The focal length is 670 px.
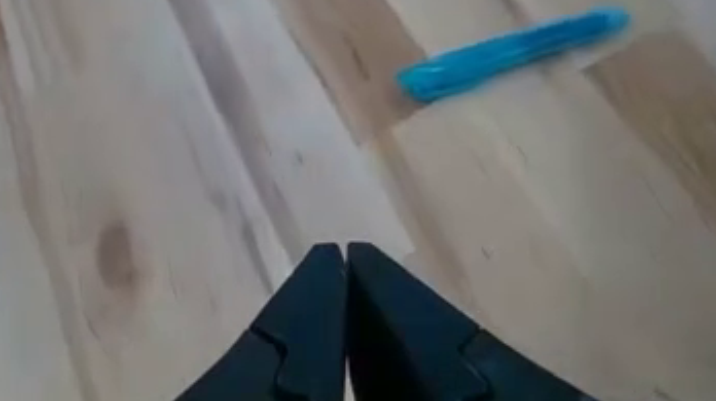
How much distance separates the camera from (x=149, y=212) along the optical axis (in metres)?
0.273

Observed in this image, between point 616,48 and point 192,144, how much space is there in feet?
0.567

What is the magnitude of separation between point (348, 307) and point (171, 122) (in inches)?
8.85

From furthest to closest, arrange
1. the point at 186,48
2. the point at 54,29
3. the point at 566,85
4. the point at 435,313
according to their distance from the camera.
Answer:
the point at 54,29 → the point at 186,48 → the point at 566,85 → the point at 435,313

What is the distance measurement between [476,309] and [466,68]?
9.3 cm

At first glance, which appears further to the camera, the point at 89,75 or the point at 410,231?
the point at 89,75

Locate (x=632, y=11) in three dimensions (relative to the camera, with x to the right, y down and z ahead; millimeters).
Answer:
(105, -73, 264)

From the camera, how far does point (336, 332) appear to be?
2.95 inches

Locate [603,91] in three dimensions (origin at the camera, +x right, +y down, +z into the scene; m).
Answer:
(0.089, -0.040, 0.254)

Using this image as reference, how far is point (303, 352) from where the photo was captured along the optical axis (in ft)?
0.227

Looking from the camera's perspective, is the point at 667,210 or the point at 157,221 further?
the point at 157,221

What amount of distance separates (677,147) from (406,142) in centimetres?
9.3

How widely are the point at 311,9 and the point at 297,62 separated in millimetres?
29

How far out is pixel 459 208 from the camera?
24.7 cm

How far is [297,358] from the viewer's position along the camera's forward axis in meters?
0.068

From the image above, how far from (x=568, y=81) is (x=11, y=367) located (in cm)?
24.4

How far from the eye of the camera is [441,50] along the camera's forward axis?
27.5cm

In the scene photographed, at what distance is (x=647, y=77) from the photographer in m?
0.253

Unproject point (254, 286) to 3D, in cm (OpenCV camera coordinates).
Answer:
(-4.0, 3.2, 25.1)

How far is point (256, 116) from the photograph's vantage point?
28.1cm

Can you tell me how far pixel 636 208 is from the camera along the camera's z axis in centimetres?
23.5

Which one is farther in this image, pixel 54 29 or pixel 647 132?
pixel 54 29

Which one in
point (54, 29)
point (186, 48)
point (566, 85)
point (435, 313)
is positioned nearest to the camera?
point (435, 313)
